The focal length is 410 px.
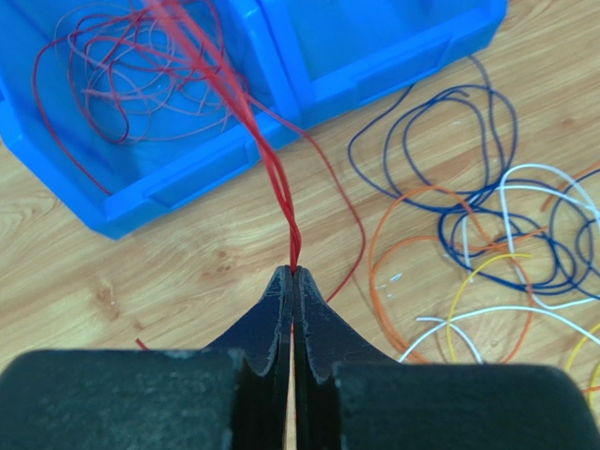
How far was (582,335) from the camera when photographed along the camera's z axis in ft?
0.863

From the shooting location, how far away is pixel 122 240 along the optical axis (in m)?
0.305

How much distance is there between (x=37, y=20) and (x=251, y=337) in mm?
387

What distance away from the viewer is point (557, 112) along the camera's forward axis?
0.305 metres

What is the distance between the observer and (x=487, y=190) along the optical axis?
29.1 cm

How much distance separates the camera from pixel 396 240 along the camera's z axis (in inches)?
11.40

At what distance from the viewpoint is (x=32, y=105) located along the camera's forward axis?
0.238 m

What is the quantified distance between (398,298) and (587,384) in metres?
0.128

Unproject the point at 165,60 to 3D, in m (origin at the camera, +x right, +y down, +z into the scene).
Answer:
(-0.114, -0.140, 0.342)

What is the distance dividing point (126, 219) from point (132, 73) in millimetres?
151

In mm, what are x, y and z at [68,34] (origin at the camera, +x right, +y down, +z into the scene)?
(-205, -169, 354)

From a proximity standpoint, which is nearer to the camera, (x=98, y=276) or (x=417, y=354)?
(x=417, y=354)

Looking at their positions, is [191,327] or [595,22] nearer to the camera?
[191,327]

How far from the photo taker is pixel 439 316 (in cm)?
27.3

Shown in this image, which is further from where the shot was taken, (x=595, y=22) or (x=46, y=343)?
(x=595, y=22)

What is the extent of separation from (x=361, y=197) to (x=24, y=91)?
226 millimetres

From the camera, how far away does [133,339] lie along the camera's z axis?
0.936ft

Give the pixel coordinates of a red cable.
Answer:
(265, 158)
